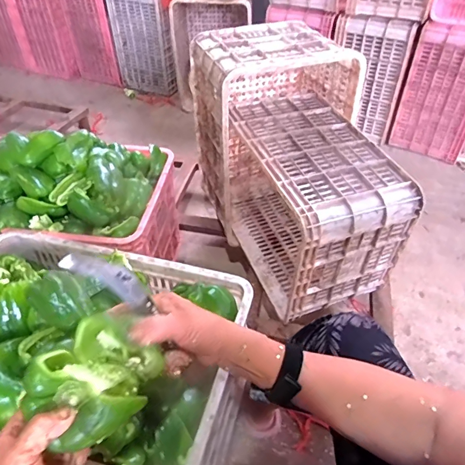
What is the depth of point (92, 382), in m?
0.35
